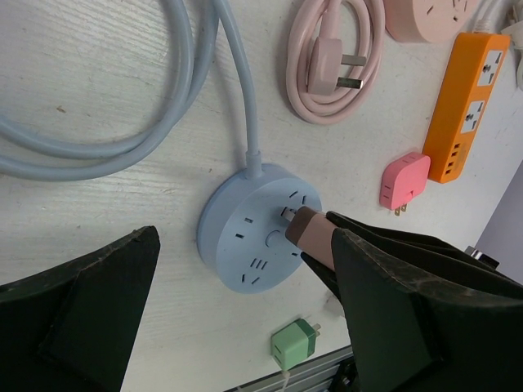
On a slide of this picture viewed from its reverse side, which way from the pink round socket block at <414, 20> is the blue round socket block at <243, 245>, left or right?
right
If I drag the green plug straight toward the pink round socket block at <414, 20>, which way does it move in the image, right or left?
right
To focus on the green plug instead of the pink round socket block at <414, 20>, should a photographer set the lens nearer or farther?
farther
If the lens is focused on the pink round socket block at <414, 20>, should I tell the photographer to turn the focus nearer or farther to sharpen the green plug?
farther
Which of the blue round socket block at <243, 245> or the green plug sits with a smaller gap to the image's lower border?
the green plug
